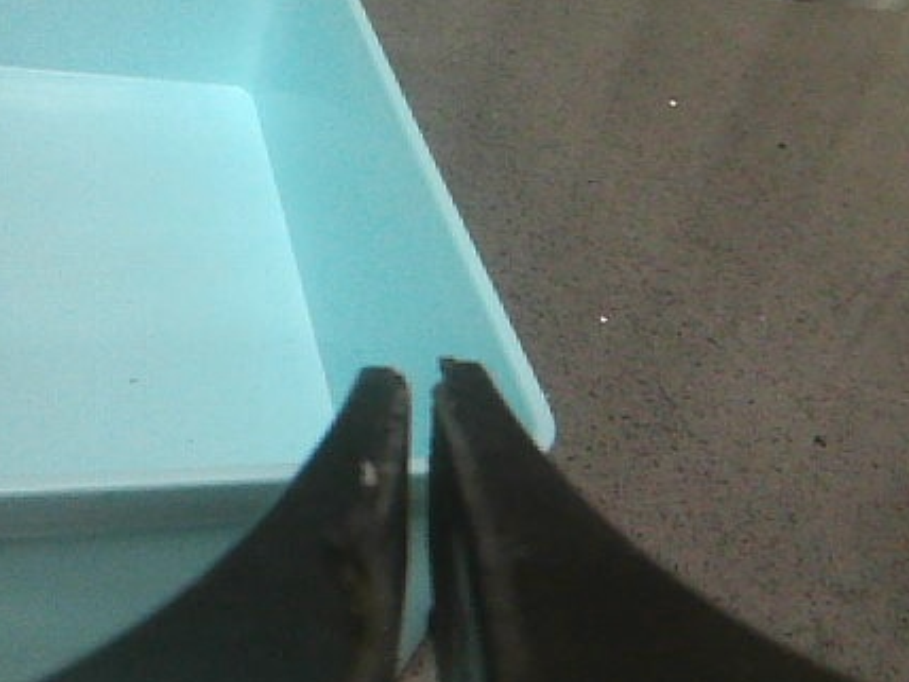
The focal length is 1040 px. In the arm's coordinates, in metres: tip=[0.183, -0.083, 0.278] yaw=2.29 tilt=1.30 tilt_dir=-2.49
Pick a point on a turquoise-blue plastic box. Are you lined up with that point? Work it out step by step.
Turquoise-blue plastic box: pixel (94, 202)
Going straight down, the gripper lands: below the image
Offset right in the image ≈ -0.075 m
Offset up in the image ≈ 0.250 m
Image right, in the arm's axes = (cos(yaw), sin(yaw)) = (cos(2.29), sin(2.29)) = (-0.659, 0.752)
Image up, in the arm's axes = (-sin(yaw), cos(yaw)) = (-0.752, -0.659)
Move = offset right × image right + offset up × image up = -0.075 × (-0.659, 0.752) + 0.250 × (-0.752, -0.659) = (-0.139, -0.221) m
Target = tip + move = (0.183, -0.083) + (-0.139, -0.221) = (0.044, -0.304) m
Length of the move = √((-0.139)² + (-0.221)²) = 0.261 m
Lined up (within 0.02 m)? 0.261 ≥ 0.02, so no
